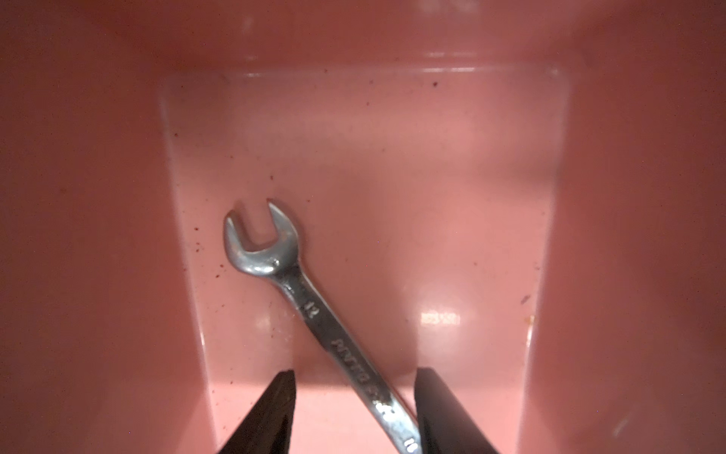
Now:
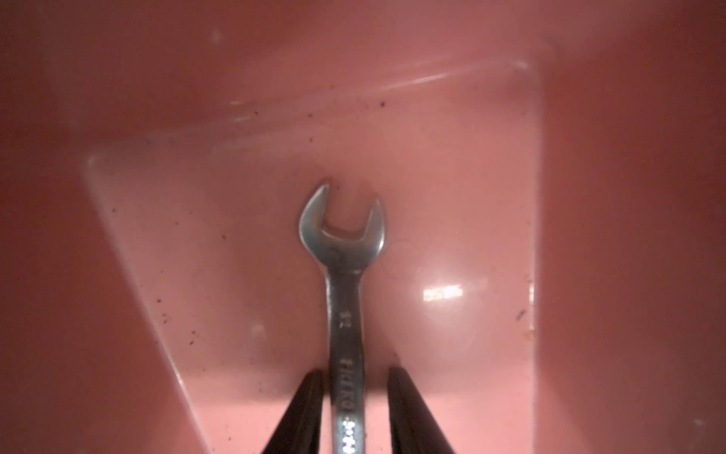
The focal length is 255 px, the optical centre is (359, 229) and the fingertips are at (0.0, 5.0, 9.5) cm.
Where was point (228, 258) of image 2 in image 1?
[270, 198]
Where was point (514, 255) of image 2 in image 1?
[526, 241]
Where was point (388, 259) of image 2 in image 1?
[416, 226]
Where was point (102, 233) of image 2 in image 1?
[161, 154]
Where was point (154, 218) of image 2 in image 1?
[211, 148]
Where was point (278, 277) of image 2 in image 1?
[313, 224]
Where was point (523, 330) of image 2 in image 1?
[525, 314]
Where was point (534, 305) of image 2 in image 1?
[539, 292]
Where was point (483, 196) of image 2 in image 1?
[507, 183]
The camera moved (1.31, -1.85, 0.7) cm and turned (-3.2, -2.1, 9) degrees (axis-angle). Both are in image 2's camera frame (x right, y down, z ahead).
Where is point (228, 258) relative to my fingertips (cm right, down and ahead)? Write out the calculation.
Match in image 1: (270, 198)
Lens distortion: small
Without the rotation = (270, 198) rotated by (3.2, 2.1, -9) degrees = (275, 198)
Parallax in y = 198 − 258 = -60 px
Pixels from centre = 198 − 229 = -31 px
Depth = (focal length × move down − pixels from centre × move ahead) / parallax = (255 × (-1.85) − (-31) × 0.7) / (-60) = (-471.75 − (-21.7)) / (-60) = -450.05 / (-60) = 7.5 cm
Right of the camera = (x − centre x) × depth / focal length = (228 − 359) × 7.5 / 255 = -3.9 cm
Down from the camera = (y − centre y) × depth / focal length = (258 − 229) × 7.5 / 255 = 0.9 cm
From the fingertips = (right, down, depth) − fingertips = (-3.9, 0.9, 7.5) − (0.0, 5.0, 9.5) = (-3.9, -4.1, -2.0) cm
Between the fingers? no
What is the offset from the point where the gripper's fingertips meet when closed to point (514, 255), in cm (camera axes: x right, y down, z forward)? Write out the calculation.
Match in image 1: (526, 241)
Lens distortion: small
Without the rotation = (526, 241) rotated by (3.2, 2.1, -9) degrees = (539, 199)
Parallax in y = 199 − 255 = -56 px
Pixels from centre = 199 − 229 = -30 px
Depth = (focal length × move down − pixels from centre × move ahead) / parallax = (255 × (-1.85) − (-30) × 0.7) / (-56) = (-471.75 − (-21)) / (-56) = -450.75 / (-56) = 8.0 cm
Right of the camera = (x − centre x) × depth / focal length = (514 − 359) × 8.0 / 255 = 4.9 cm
Down from the camera = (y − centre y) × depth / focal length = (255 − 229) × 8.0 / 255 = 0.8 cm
From the fingertips = (right, down, depth) − fingertips = (4.9, 0.8, 8.0) − (0.0, 5.0, 9.5) = (4.9, -4.2, -1.5) cm
Between the fingers? no
